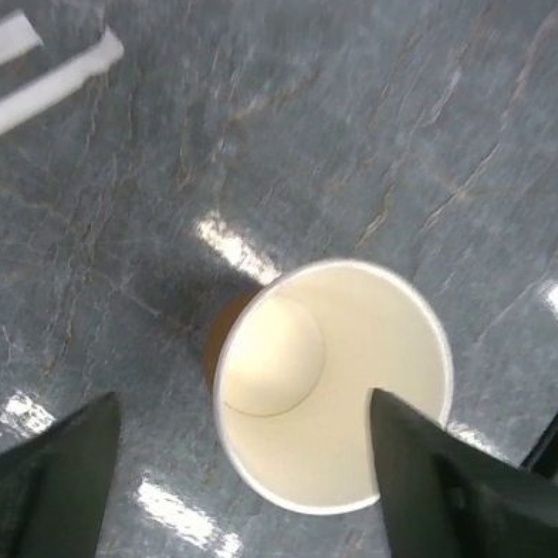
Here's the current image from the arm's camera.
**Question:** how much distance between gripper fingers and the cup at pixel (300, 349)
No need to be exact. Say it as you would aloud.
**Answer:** Thirteen centimetres

